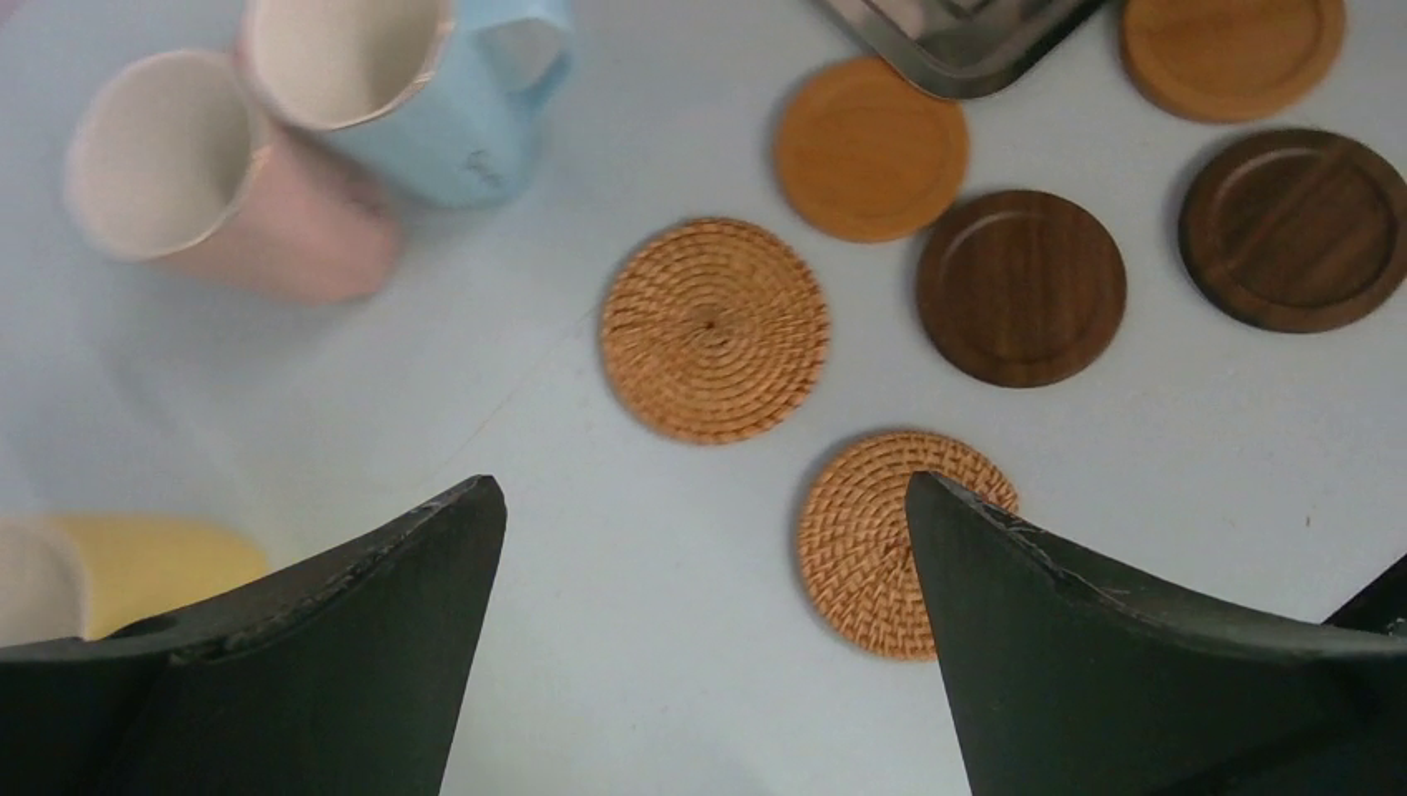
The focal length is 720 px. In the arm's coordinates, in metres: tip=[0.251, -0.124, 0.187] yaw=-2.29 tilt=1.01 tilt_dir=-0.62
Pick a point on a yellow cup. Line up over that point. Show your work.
Yellow cup: at (120, 564)
Going straight down, the gripper lands at: (771, 490)
Gap right in the image ≈ -0.246 m
Gap up in the image ≈ -0.027 m
Image right, in the arm's axes = (cos(yaw), sin(yaw)) = (cos(-2.29), sin(-2.29)) = (-0.659, -0.752)
Image up, in the arm's axes = (-sin(yaw), cos(yaw)) = (0.752, -0.659)
Move = gap right * image right + gap up * image up = -0.246 * (-0.659, -0.752) + (-0.027) * (0.752, -0.659) = (0.142, 0.203) m
Target = tip + move = (0.251, -0.124) + (0.142, 0.203) = (0.393, 0.079) m
Distance to move = sqrt(0.142^2 + 0.203^2) = 0.248 m
Lined up already (within 0.02 m)? 0.248 >= 0.02, so no
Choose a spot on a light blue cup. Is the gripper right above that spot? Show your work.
Light blue cup: at (384, 73)
Going straight down, the gripper lands at: (771, 490)
Gap right in the image ≈ -0.155 m
Gap up in the image ≈ 0.177 m
Image right, in the arm's axes = (cos(yaw), sin(yaw)) = (cos(-2.29), sin(-2.29)) = (-0.659, -0.752)
Image up, in the arm's axes = (-sin(yaw), cos(yaw)) = (0.752, -0.659)
Move = gap right * image right + gap up * image up = -0.155 * (-0.659, -0.752) + 0.177 * (0.752, -0.659) = (0.235, 0.000) m
Target = tip + move = (0.251, -0.124) + (0.235, 0.000) = (0.486, -0.124) m
Distance to move = sqrt(0.235^2 + 0.000^2) = 0.235 m
Lined up (within 0.02 m)? 0.235 >= 0.02, so no
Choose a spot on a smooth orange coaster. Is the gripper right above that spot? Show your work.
Smooth orange coaster: at (871, 140)
Going straight down, the gripper lands at: (771, 490)
Gap right in the image ≈ 0.051 m
Gap up in the image ≈ 0.164 m
Image right, in the arm's axes = (cos(yaw), sin(yaw)) = (cos(-2.29), sin(-2.29)) = (-0.659, -0.752)
Image up, in the arm's axes = (-sin(yaw), cos(yaw)) = (0.752, -0.659)
Move = gap right * image right + gap up * image up = 0.051 * (-0.659, -0.752) + 0.164 * (0.752, -0.659) = (0.090, -0.146) m
Target = tip + move = (0.251, -0.124) + (0.090, -0.146) = (0.341, -0.270) m
Distance to move = sqrt(0.090^2 + (-0.146)^2) = 0.172 m
Lined up (within 0.02 m)? 0.172 >= 0.02, so no
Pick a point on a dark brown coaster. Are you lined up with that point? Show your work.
Dark brown coaster: at (1022, 289)
Going straight down, the gripper lands at: (771, 490)
Gap right in the image ≈ 0.114 m
Gap up in the image ≈ 0.088 m
Image right, in the arm's axes = (cos(yaw), sin(yaw)) = (cos(-2.29), sin(-2.29)) = (-0.659, -0.752)
Image up, in the arm's axes = (-sin(yaw), cos(yaw)) = (0.752, -0.659)
Move = gap right * image right + gap up * image up = 0.114 * (-0.659, -0.752) + 0.088 * (0.752, -0.659) = (-0.009, -0.144) m
Target = tip + move = (0.251, -0.124) + (-0.009, -0.144) = (0.242, -0.268) m
Distance to move = sqrt((-0.009)^2 + (-0.144)^2) = 0.144 m
Lined up (within 0.02 m)? 0.144 >= 0.02, so no
